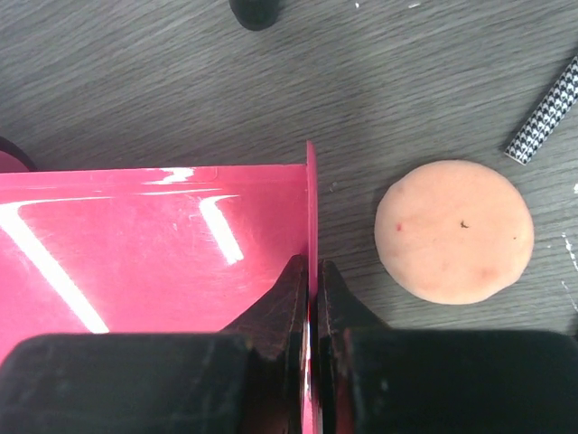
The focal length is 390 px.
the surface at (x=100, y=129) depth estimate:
21 cm.
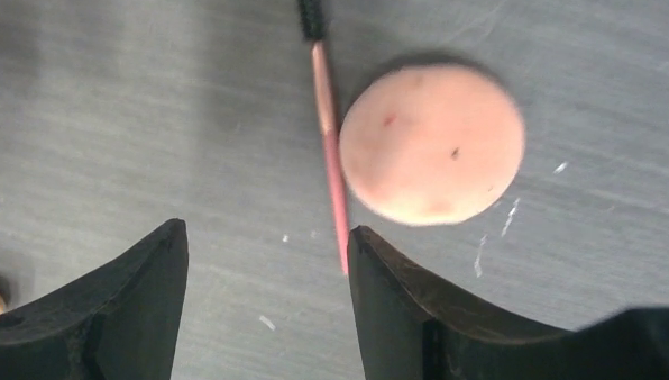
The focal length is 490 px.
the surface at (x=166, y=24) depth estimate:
15 cm.
